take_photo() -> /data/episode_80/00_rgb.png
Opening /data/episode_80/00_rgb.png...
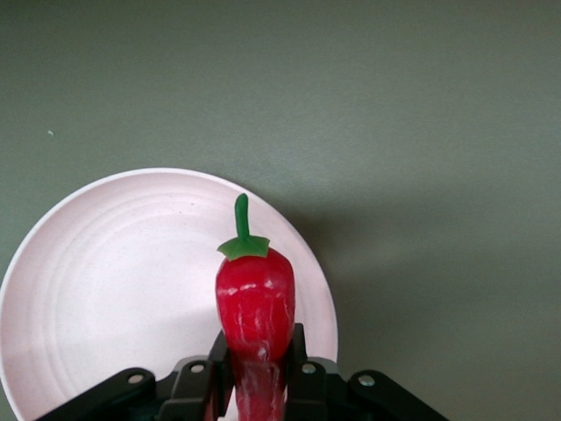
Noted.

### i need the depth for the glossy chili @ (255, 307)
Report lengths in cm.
The glossy chili @ (255, 307) sits 12.5 cm from the camera.

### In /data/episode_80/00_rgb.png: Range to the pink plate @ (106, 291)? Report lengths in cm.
The range from the camera to the pink plate @ (106, 291) is 21.7 cm.

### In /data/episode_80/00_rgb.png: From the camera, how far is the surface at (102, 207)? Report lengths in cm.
Measured from the camera, the surface at (102, 207) is 20.5 cm away.

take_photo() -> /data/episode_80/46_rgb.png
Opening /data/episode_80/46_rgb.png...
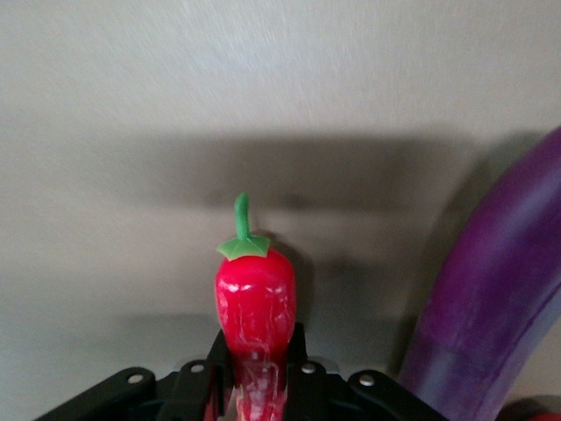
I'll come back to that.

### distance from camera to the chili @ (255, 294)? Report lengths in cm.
The chili @ (255, 294) is at a depth of 12.3 cm.

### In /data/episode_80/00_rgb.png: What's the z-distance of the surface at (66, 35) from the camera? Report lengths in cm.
Measured from the camera, the surface at (66, 35) is 21.6 cm away.

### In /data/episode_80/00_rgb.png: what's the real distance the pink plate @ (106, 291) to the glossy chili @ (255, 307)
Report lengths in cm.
The real-world distance between the pink plate @ (106, 291) and the glossy chili @ (255, 307) is approximately 13.9 cm.

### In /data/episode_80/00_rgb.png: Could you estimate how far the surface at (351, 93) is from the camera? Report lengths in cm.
The distance from the camera to the surface at (351, 93) comes out to 21.3 cm.

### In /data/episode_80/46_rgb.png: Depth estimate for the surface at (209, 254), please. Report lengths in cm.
The camera is separated from the surface at (209, 254) by 14.6 cm.

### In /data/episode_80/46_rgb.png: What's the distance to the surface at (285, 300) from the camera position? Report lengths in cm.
Along the camera's viewing axis, the surface at (285, 300) is 12.8 cm out.

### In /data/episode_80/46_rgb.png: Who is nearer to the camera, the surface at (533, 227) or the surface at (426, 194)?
In the comparison between the surface at (533, 227) and the surface at (426, 194), the closer to the camera is the surface at (533, 227).

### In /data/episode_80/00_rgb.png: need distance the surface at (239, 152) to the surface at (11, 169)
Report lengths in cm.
The surface at (239, 152) and the surface at (11, 169) are 15.1 cm apart.

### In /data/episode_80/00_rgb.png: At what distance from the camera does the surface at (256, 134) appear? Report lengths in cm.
The surface at (256, 134) is at a depth of 21.4 cm.

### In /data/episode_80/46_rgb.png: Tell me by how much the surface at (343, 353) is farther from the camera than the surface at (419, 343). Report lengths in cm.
Depth-wise, the surface at (343, 353) exceeds the surface at (419, 343) by 2.4 cm.

